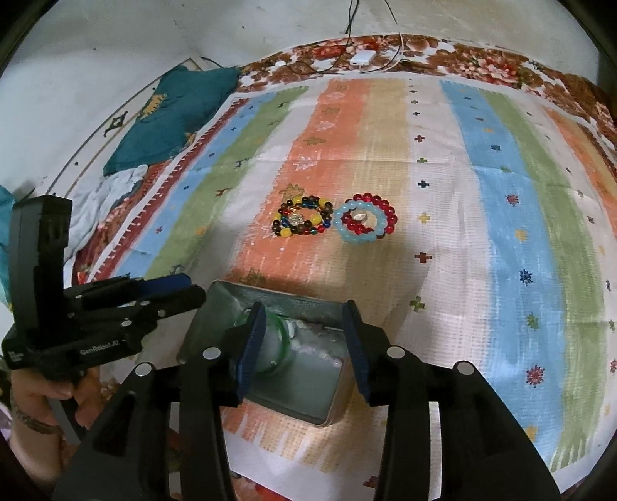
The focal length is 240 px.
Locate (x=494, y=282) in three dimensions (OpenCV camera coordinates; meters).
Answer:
(0.199, 0.032, 0.193)

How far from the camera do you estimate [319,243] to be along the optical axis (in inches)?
11.29

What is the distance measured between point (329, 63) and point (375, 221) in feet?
2.472

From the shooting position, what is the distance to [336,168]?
354 millimetres

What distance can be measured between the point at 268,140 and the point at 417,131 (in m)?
0.300

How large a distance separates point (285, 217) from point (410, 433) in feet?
0.993

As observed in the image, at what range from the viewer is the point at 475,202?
24.8 cm

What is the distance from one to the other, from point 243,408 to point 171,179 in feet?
1.808

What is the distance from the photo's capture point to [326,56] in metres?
0.682

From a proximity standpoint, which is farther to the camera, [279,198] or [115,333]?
[279,198]

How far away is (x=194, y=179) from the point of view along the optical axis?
0.471m

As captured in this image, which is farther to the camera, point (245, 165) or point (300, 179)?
point (245, 165)

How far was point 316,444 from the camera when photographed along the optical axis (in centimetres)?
15.8

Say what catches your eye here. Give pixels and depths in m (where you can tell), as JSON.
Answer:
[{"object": "teal garment", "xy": [170, 115], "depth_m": 0.612}, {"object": "white bead bracelet", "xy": [308, 328]}, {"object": "green bangle", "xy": [284, 335]}, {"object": "multicolour bead bracelet", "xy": [302, 222]}, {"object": "metal tin", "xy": [219, 309], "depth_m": 0.222}, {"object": "striped cloth", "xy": [501, 232], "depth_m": 0.218}]

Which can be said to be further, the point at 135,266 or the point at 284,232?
the point at 135,266

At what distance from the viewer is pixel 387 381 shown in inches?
2.72

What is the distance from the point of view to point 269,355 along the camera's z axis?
8.42 inches

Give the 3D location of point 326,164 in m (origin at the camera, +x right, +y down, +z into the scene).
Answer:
(0.030, -0.142, 0.364)
